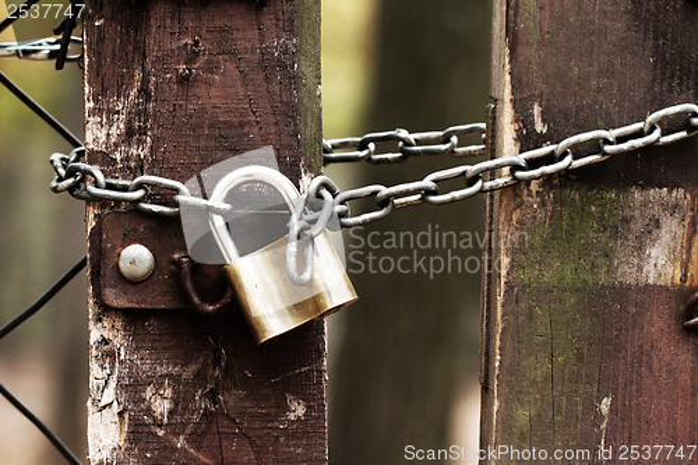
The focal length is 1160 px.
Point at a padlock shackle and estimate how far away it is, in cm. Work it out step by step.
Pixel: (235, 182)
Endpoints: (214, 236), (274, 169)
Size in pixels = √((274 - 214)² + (236 - 169)²) = 90 px
True size ≈ 4.2 cm
Depth = focal length × true size / size in pixels = 1160 × 4.2 / 90 = 54.1 cm
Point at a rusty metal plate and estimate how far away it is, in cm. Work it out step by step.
Pixel: (162, 271)
Endpoints: (94, 235), (215, 299)
Size in pixels = √((215 - 94)² + (299 - 235)²) = 137 px
True size ≈ 6.4 cm
Depth = focal length × true size / size in pixels = 1160 × 6.4 / 137 = 54.2 cm
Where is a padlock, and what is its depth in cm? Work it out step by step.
Pixel: (271, 270)
Endpoints: (228, 173), (306, 321)
Size in pixels = √((306 - 228)² + (321 - 173)²) = 167 px
True size ≈ 7.6 cm
Depth = focal length × true size / size in pixels = 1160 × 7.6 / 167 = 52.8 cm
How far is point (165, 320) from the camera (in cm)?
55.1
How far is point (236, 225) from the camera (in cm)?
54.3
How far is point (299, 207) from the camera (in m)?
0.528
